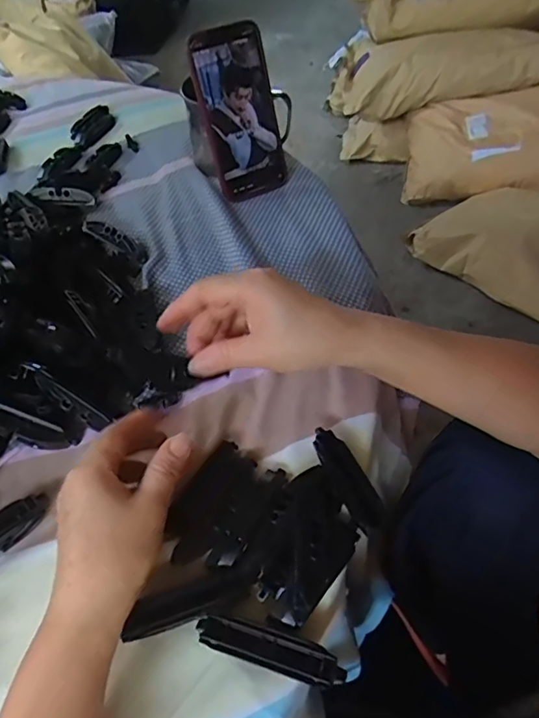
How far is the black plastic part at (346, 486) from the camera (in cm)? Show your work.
Edge pixels: (319, 428), (379, 529)
True size across the view: about 7.8 cm
Size in the image = sqrt((379 - 319)^2 + (529 - 428)^2) = 117 px
Focal length: about 520 px
Distance = focal length * true size / size in the image = 520 * 7.8 / 117 = 34.7 cm
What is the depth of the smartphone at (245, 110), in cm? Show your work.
Edge pixels: (222, 25), (267, 192)
True size across the view: about 17.7 cm
Size in the image = sqrt((267 - 222)^2 + (192 - 25)^2) = 173 px
Distance = focal length * true size / size in the image = 520 * 17.7 / 173 = 53.2 cm
